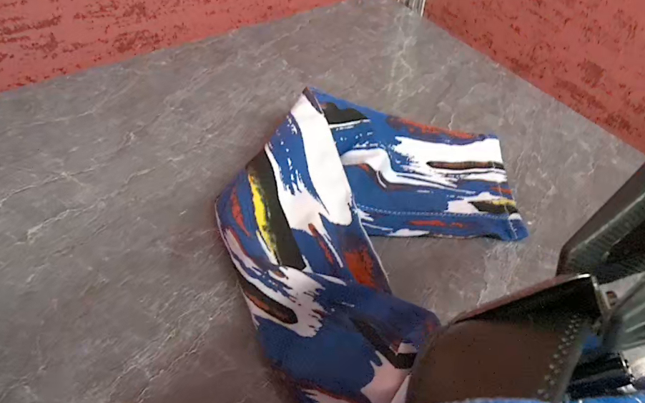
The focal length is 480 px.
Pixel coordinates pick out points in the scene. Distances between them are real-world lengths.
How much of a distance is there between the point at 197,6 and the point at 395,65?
0.24 m

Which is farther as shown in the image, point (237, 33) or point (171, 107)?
point (237, 33)

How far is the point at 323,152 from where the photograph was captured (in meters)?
0.46

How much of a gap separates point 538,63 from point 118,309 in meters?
0.68

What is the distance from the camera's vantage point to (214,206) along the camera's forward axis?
0.47m

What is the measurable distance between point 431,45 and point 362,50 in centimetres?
11.7

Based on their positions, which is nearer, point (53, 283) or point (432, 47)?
point (53, 283)

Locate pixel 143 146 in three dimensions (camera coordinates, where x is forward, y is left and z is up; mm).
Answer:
(516, 155, 42)

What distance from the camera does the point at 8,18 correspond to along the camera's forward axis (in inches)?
21.36

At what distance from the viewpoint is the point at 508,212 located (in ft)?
1.61

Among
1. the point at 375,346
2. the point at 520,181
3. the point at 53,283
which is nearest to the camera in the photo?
the point at 375,346

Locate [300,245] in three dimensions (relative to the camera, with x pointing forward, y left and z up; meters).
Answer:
(0.396, 0.013, -0.034)

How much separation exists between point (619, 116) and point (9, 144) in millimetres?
739

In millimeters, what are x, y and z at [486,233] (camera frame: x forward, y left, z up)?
(464, -165, -29)

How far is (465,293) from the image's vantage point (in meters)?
0.41

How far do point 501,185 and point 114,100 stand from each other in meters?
0.40

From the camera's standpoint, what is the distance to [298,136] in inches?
18.42

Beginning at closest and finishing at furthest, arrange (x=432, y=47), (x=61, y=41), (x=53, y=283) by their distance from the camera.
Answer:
(x=53, y=283) < (x=61, y=41) < (x=432, y=47)

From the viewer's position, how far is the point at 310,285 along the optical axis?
0.37 m

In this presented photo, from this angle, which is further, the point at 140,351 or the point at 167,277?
the point at 167,277

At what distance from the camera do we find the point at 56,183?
1.546 ft

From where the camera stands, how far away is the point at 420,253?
445 mm
